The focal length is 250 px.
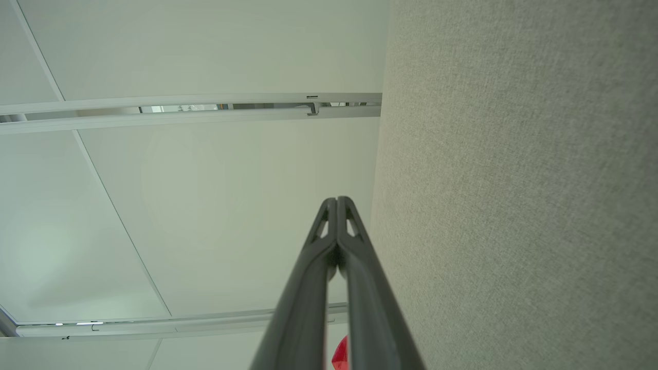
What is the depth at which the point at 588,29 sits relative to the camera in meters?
0.118

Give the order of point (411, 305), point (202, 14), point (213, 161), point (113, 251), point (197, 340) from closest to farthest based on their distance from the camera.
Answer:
point (411, 305) < point (202, 14) < point (213, 161) < point (113, 251) < point (197, 340)

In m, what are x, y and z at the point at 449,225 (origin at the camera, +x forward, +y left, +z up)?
(0.243, -0.115, -0.040)

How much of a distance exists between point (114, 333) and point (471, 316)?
1.765 m

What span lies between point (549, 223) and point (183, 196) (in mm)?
1052

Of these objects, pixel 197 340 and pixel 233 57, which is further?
pixel 197 340

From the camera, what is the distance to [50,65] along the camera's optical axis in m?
0.722

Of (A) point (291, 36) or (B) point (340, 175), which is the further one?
(B) point (340, 175)

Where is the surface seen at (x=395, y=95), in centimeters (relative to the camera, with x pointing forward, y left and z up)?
(37.3, -9.7, 13.2)

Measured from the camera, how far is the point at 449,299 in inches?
9.88

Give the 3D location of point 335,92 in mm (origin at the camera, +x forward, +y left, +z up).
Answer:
(810, -20, 294)

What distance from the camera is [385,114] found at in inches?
17.01

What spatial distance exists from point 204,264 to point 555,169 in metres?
1.241

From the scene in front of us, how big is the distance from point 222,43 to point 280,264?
0.882 metres

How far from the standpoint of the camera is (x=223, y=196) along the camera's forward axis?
0.959 meters

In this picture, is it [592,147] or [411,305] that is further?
[411,305]

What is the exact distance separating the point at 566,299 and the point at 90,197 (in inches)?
51.82

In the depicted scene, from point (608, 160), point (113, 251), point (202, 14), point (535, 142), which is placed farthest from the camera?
point (113, 251)

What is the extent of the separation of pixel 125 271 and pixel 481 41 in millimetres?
1477

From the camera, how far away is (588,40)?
11.9 cm

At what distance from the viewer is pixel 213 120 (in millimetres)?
823

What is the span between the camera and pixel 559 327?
15.0 centimetres

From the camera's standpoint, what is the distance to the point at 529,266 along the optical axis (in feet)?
0.540
